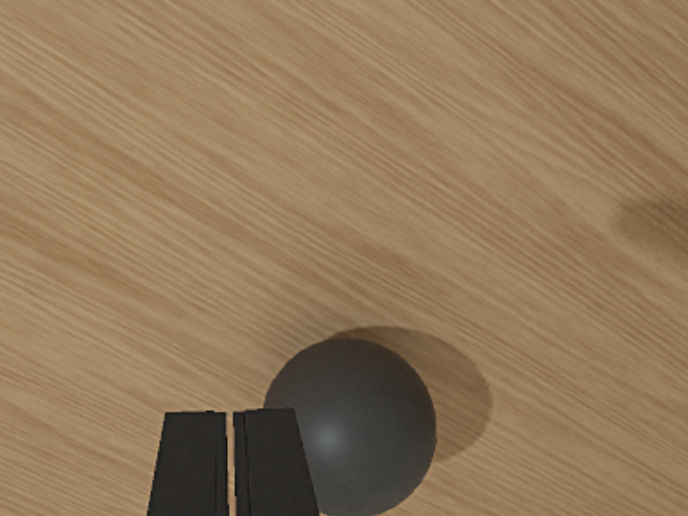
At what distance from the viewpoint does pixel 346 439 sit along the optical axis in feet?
0.896

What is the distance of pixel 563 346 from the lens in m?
0.336

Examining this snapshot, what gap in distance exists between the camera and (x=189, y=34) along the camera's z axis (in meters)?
0.257

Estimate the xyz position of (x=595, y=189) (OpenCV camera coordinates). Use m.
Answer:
(0.082, -0.023, 0.305)

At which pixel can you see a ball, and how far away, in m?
(359, 423), 0.274 m

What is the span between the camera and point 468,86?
280 millimetres

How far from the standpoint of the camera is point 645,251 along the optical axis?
0.321 m

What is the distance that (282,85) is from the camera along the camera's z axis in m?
0.269

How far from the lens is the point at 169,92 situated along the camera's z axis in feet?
0.868

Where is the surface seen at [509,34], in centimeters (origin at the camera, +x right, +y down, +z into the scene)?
(4.9, -6.7, 27.4)

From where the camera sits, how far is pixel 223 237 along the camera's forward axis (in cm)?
29.2
